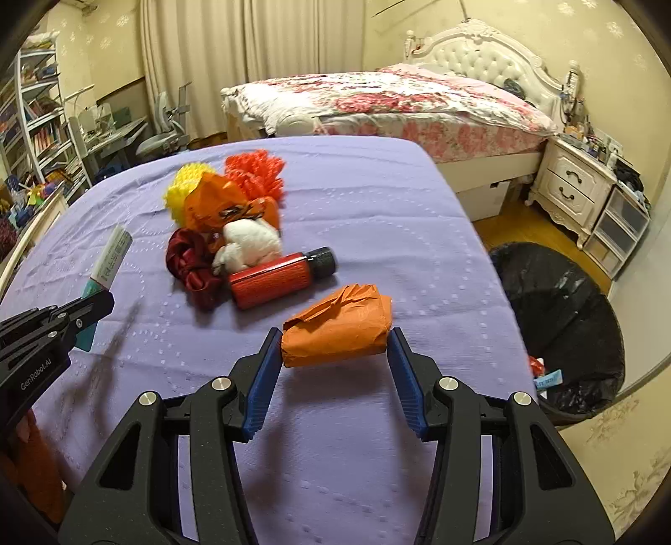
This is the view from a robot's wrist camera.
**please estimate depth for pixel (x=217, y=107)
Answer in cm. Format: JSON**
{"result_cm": 212}

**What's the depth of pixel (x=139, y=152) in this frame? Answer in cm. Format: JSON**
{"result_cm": 154}

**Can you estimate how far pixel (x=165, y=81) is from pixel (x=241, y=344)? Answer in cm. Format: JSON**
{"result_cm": 290}

